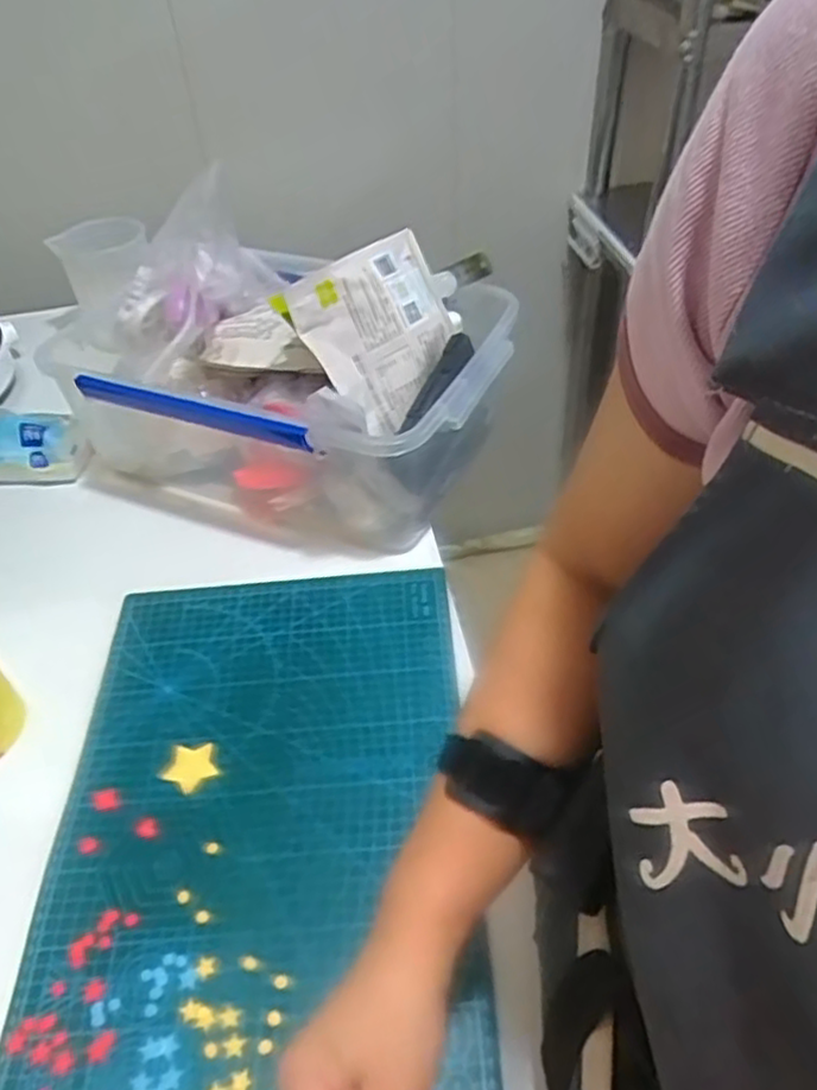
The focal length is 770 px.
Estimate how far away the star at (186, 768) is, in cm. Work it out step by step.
Opposite edges: (160, 772), (221, 772)
Real size ≈ 4.7 cm
Size in pixels = 221 − 160 = 61 px
Distance = focal length × real size / size in pixels = 770 × 4.7 / 61 = 59.3 cm
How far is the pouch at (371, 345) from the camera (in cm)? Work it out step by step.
Opposite edges: (295, 282), (398, 433)
Real size ≈ 17.0 cm
Size in pixels = √((398 − 295)² + (433 − 282)²) = 183 px
Distance = focal length × real size / size in pixels = 770 × 17.0 / 183 = 71.5 cm
